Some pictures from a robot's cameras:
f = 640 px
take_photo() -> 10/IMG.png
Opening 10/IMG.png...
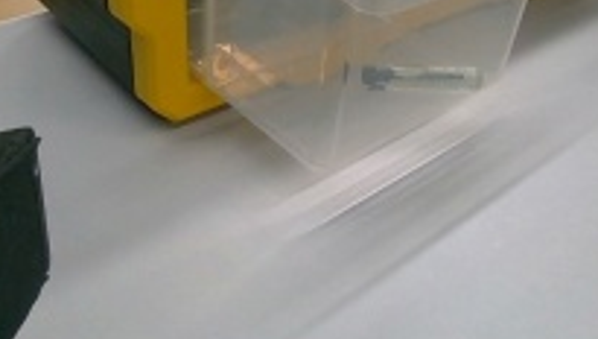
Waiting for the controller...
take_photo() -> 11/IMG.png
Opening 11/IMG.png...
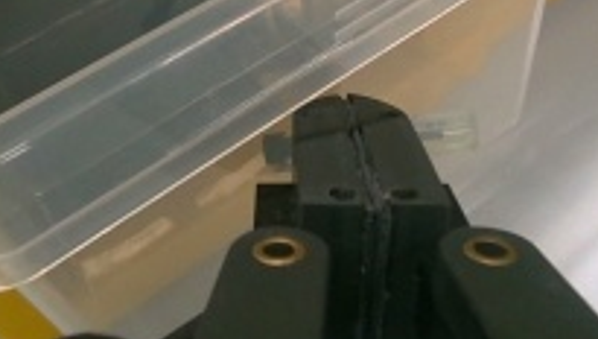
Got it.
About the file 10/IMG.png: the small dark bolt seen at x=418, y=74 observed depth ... 9.0 inches
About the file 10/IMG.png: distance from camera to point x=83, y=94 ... 11.6 inches
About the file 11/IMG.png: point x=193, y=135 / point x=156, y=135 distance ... 0.2 inches
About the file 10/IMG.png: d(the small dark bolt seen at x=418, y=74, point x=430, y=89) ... 0.5 inches
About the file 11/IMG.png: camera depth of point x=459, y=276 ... 2.7 inches
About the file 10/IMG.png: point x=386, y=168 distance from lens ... 10.6 inches
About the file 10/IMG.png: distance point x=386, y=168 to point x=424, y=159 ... 0.7 inches
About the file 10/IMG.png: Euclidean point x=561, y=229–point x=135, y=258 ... 6.3 inches
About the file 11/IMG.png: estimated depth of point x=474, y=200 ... 7.1 inches
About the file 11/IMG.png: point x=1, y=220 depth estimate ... 2.7 inches
